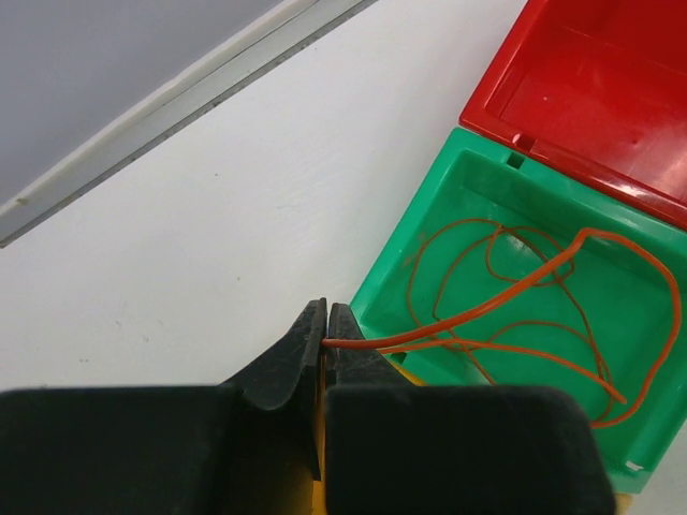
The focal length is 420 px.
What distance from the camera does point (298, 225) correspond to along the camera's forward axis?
31.0 centimetres

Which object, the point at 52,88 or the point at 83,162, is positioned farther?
the point at 83,162

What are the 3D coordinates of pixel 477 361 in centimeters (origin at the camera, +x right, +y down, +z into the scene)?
(8.5, 6.3, 27.2)

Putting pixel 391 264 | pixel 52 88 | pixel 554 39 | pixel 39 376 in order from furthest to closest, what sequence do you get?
pixel 39 376 > pixel 52 88 > pixel 554 39 > pixel 391 264

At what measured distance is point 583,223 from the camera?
0.211m

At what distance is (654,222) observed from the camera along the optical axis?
18.5cm

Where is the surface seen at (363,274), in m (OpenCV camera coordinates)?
(0.012, 0.007, 0.296)

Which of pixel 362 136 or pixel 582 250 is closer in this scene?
pixel 582 250

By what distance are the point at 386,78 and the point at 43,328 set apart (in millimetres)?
358

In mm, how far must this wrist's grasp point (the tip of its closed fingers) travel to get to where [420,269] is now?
143

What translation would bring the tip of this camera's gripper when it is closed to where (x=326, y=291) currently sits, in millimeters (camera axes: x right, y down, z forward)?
(-8, 4, 153)

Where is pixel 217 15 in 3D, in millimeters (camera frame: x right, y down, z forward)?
(-95, -183, 307)

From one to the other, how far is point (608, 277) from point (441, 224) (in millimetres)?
105

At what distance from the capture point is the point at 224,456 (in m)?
0.037

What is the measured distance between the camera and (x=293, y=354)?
0.310 feet

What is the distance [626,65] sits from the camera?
25.4 cm

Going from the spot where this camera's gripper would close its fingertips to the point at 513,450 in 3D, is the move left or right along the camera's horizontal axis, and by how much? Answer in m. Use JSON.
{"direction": "right", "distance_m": 0.018}

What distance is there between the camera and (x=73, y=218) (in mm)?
362

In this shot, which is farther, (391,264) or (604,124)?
(604,124)

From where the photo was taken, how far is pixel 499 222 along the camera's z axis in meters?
0.269

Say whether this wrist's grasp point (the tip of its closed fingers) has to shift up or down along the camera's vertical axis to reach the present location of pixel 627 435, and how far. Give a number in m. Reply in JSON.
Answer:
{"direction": "down", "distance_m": 0.075}

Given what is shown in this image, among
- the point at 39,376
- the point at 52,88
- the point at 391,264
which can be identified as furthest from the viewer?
the point at 39,376

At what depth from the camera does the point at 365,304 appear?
21.5 cm

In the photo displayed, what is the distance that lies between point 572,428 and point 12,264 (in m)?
0.472

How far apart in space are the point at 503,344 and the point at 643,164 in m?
0.138
